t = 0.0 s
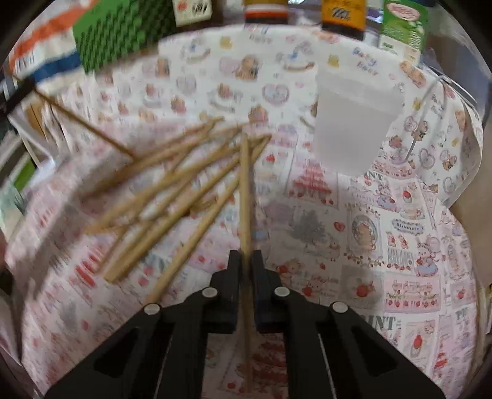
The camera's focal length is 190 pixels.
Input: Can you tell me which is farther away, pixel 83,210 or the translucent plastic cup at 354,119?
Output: Pixel 83,210
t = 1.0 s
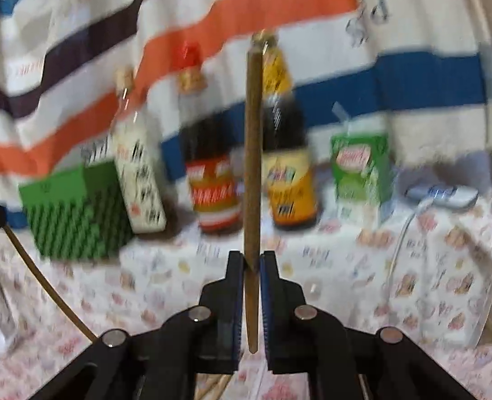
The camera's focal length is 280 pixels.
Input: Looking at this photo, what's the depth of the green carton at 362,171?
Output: 303mm
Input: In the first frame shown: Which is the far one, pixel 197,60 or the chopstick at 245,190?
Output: Pixel 197,60
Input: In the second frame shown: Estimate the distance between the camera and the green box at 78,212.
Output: 332mm
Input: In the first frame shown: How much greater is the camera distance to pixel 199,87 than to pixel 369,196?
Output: 61mm
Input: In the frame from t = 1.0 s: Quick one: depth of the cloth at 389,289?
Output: 314mm
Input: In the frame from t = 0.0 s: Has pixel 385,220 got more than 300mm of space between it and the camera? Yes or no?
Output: No
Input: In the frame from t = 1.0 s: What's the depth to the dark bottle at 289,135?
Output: 305mm
